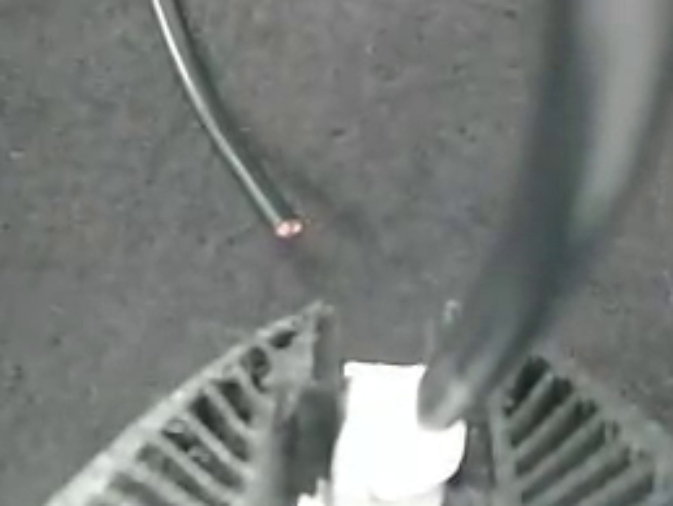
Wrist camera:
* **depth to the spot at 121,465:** 10.3 centimetres
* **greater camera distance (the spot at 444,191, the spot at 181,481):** the spot at 444,191
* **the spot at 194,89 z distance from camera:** 21.8 centimetres
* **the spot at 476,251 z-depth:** 21.0 centimetres
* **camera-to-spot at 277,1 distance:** 22.4 centimetres
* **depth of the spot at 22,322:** 21.7 centimetres
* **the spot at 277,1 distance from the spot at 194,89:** 2.4 centimetres
